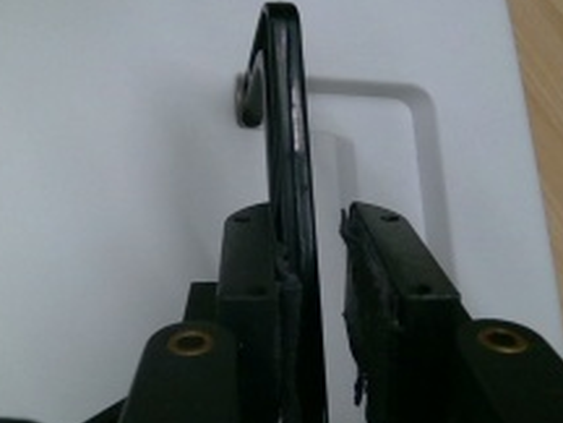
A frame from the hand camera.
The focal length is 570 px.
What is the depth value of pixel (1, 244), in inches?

around 5.2 inches

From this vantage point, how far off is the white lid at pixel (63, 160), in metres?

around 0.141 metres

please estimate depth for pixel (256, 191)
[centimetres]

around 14.9 centimetres

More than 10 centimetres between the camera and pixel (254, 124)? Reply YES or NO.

YES

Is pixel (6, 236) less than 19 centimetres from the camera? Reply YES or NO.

YES

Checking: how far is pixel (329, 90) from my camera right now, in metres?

around 0.169 metres

